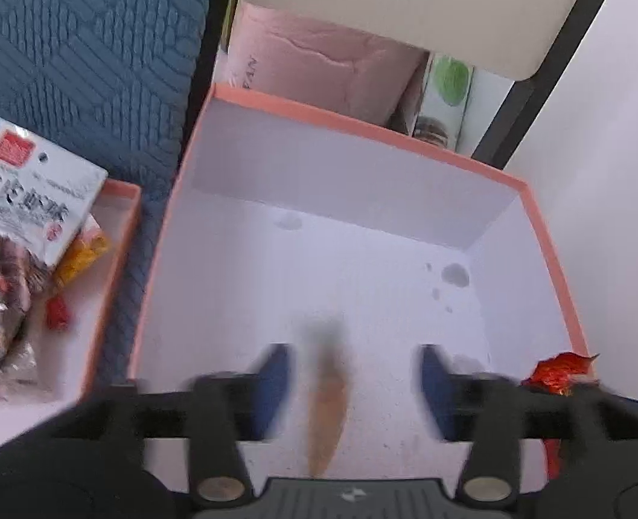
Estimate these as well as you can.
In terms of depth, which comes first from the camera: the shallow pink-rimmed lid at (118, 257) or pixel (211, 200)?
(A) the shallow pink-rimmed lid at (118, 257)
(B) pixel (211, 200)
(A) the shallow pink-rimmed lid at (118, 257)
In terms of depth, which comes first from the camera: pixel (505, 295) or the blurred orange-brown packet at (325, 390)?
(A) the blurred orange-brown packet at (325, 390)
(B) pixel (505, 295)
(A) the blurred orange-brown packet at (325, 390)
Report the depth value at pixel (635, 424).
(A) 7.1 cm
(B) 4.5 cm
(A) 7.1 cm
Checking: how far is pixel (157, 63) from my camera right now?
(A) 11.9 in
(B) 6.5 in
(A) 11.9 in
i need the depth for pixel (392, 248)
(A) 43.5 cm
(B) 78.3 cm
(A) 43.5 cm
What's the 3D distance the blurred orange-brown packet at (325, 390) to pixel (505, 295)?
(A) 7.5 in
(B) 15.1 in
(A) 7.5 in
